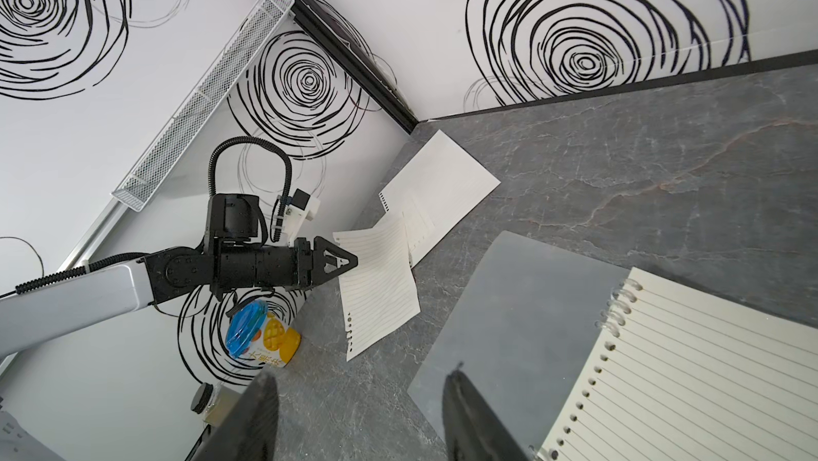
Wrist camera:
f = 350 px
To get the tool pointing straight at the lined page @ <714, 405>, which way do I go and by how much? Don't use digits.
right: two hundred fifteen millimetres; down: one hundred fourteen millimetres
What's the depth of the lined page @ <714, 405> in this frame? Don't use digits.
two hundred nine millimetres
